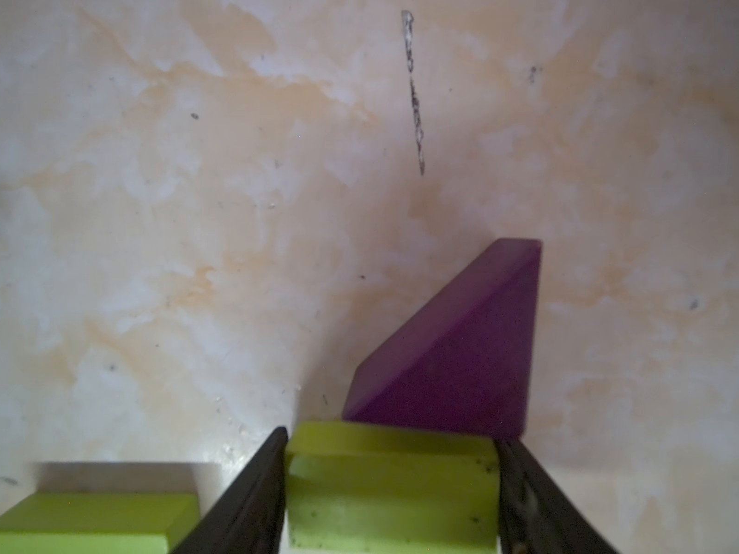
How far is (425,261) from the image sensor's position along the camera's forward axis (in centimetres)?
9.5

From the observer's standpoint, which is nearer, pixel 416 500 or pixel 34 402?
pixel 416 500

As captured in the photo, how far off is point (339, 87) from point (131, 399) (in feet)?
0.38

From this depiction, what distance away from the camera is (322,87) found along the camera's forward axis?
3.61 inches

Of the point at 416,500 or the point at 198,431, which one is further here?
the point at 198,431

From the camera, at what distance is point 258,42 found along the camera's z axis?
0.09 m

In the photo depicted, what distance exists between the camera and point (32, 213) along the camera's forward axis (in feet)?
0.34

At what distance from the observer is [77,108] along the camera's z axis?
3.86 inches

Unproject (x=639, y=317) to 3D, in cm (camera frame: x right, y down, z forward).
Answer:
(8.3, 1.2, 9.2)

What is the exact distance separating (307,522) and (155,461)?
0.06 metres

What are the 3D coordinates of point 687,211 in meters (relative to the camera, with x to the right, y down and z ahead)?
(0.094, -0.018, 0.088)

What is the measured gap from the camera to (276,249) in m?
0.10

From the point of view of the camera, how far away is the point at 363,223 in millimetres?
95

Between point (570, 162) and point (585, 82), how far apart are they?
0.069 ft

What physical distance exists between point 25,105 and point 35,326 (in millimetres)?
65

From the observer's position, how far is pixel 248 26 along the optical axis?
91 millimetres

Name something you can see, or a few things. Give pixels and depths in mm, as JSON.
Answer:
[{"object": "lime brick", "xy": [390, 493], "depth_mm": 86}, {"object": "purple wedge", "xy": [458, 355], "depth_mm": 68}]
